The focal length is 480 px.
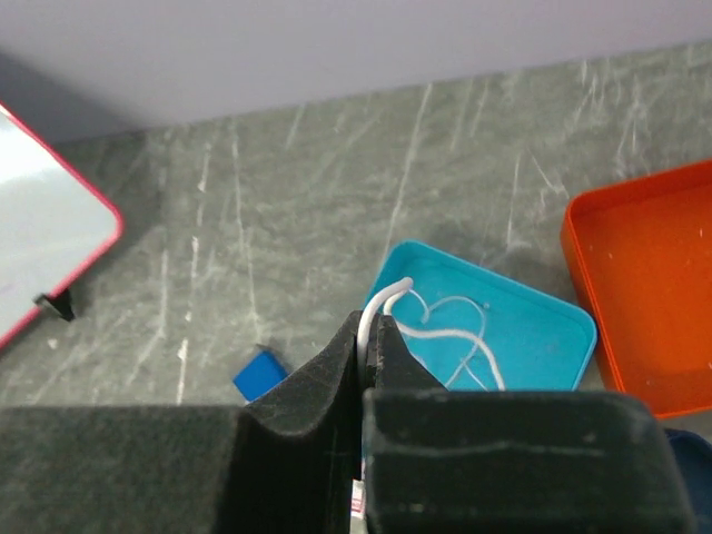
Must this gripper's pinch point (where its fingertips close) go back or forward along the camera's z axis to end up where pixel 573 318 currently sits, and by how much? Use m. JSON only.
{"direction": "forward", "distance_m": 0.258}

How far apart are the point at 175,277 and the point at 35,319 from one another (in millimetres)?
194

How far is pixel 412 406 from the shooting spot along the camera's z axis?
33mm

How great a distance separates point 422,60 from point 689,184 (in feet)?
0.928

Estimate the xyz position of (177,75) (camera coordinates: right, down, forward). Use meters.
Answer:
(-0.195, -0.211, 0.542)

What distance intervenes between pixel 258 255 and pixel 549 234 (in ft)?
0.989

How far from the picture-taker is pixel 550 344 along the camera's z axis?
413 mm

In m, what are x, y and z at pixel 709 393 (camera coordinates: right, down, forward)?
(0.285, 0.102, 0.366)

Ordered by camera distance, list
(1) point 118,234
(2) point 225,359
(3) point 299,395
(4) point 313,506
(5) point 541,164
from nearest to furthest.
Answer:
(4) point 313,506 → (3) point 299,395 → (5) point 541,164 → (2) point 225,359 → (1) point 118,234

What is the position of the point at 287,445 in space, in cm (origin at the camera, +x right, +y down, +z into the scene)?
(-0.6, 1.6, 4.4)

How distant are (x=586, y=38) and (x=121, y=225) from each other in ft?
1.710

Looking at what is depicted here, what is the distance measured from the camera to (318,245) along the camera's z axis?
0.514m

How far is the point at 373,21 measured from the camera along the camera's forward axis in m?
0.456

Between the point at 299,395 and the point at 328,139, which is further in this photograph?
the point at 328,139

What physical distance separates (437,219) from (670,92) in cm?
25.7

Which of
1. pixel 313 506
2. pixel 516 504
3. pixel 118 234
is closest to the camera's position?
pixel 516 504

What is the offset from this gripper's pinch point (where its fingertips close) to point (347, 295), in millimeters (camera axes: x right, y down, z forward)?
(-13, 10, 339)

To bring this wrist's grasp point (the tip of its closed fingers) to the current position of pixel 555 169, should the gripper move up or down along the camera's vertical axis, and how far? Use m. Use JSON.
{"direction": "up", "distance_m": 0.113}

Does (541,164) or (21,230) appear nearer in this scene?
(541,164)

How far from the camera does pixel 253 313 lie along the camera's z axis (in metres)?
0.516

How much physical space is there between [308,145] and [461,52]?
0.193 meters

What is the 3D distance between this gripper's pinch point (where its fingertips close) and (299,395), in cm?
6.8

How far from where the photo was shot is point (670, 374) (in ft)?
1.240

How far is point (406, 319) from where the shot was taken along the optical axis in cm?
45.8

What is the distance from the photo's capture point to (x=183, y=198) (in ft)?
1.926

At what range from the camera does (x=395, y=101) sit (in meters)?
0.535

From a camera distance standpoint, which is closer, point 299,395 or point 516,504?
point 516,504
